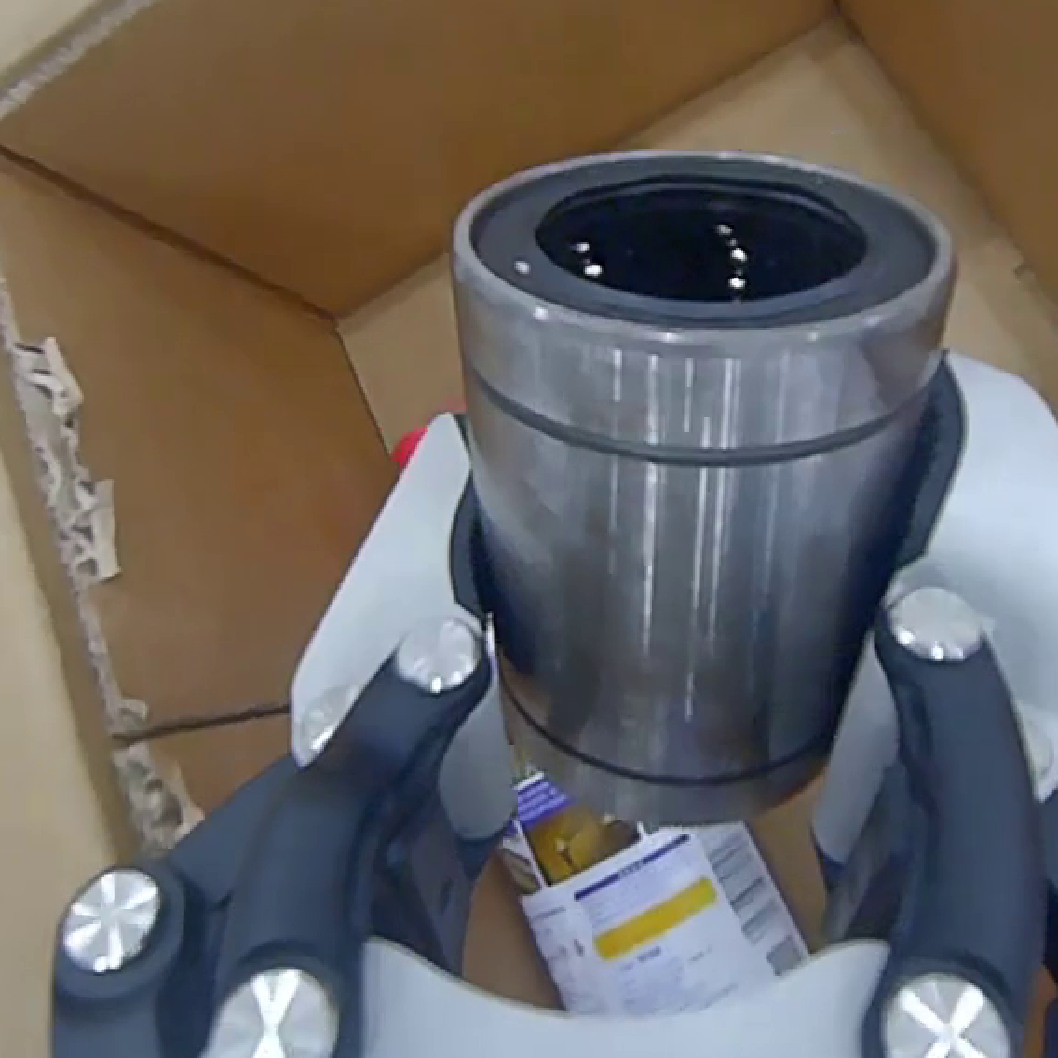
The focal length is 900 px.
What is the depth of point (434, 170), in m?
0.287
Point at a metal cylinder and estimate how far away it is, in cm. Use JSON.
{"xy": [693, 349], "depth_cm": 7.7}
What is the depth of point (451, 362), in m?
0.325
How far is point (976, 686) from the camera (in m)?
0.081
